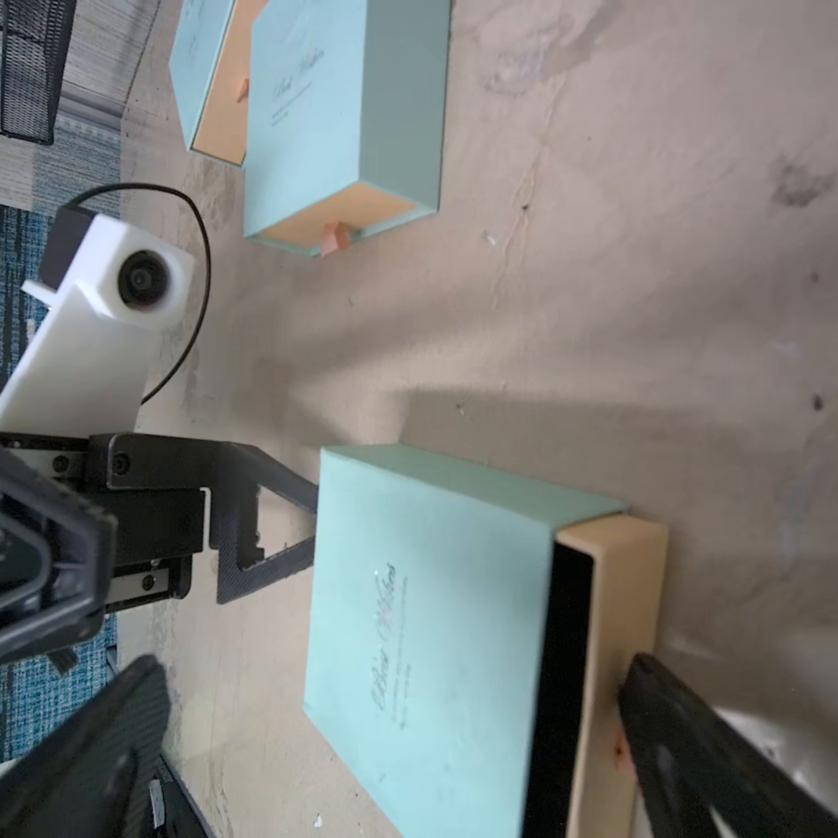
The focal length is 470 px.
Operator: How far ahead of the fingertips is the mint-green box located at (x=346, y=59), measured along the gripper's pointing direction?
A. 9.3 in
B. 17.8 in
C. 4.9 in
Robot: C
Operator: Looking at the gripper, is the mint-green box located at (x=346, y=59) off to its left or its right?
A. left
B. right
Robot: A
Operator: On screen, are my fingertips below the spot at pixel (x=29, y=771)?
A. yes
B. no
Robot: B
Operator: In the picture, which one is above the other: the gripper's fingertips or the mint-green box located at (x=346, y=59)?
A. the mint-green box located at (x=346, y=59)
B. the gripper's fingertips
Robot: A
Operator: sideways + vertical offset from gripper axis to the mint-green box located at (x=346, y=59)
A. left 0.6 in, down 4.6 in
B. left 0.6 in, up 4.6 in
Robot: B
